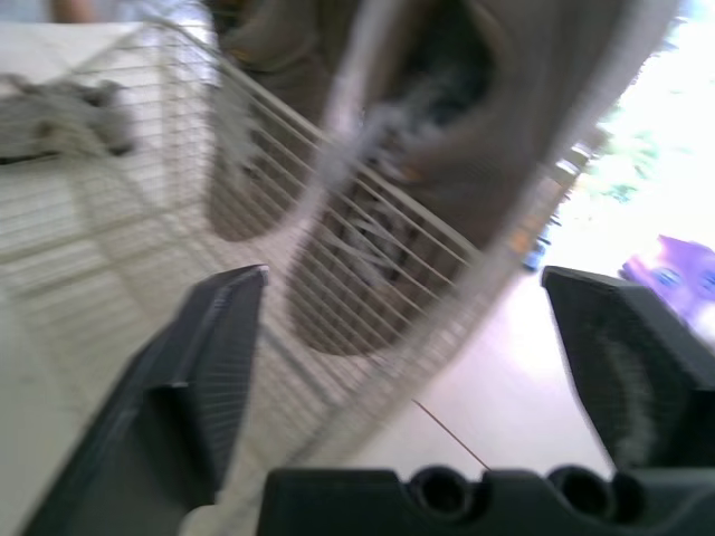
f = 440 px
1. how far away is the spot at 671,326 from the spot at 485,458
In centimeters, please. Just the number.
27.0
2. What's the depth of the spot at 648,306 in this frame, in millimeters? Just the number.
72
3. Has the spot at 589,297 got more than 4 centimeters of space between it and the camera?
yes
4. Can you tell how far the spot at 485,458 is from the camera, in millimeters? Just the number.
303
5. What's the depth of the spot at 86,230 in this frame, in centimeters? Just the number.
36.2
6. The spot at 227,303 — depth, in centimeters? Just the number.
7.7
